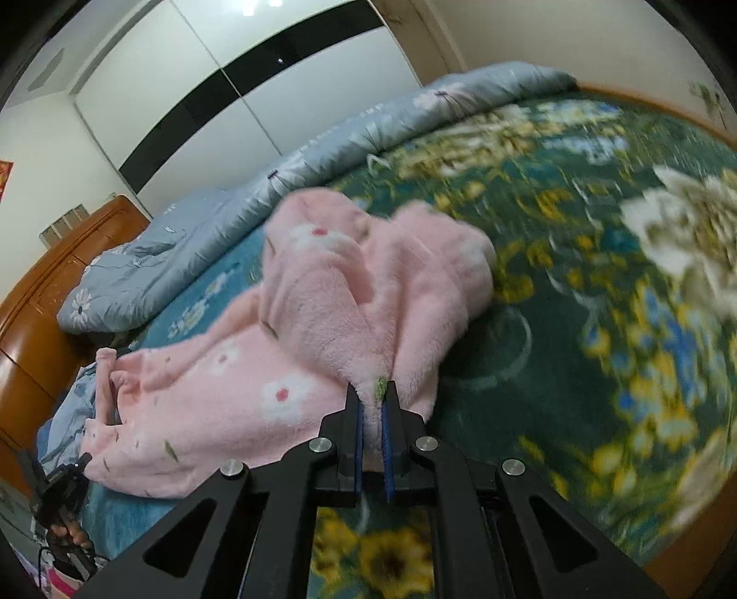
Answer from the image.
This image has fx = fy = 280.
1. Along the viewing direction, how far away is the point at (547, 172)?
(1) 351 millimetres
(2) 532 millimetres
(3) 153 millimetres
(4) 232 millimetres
4
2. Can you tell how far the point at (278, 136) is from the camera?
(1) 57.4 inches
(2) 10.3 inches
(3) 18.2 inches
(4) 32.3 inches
1
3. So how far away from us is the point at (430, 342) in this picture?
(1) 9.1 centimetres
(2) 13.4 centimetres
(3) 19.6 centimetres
2
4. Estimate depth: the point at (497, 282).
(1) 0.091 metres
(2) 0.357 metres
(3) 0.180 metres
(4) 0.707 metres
3
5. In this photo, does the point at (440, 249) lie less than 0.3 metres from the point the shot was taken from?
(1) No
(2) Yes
2
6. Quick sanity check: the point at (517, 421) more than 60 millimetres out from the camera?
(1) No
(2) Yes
2
